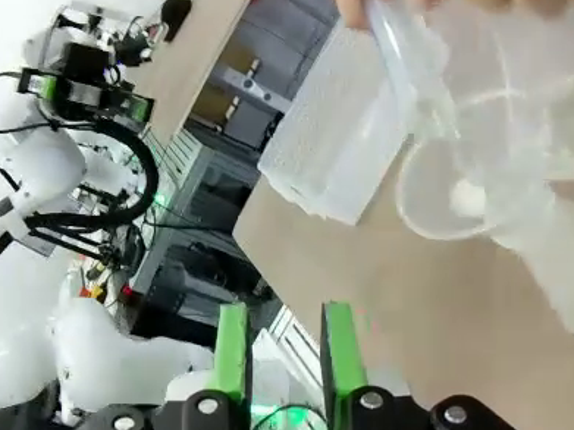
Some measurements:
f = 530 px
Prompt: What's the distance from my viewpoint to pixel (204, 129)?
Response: 221.5 cm

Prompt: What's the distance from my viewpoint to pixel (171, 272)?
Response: 230.6 cm

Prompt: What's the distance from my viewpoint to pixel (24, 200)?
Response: 69.0 cm

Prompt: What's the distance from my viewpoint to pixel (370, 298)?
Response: 61.8 cm

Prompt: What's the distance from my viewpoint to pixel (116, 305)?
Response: 184.2 cm

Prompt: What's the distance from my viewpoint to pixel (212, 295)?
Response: 224.5 cm

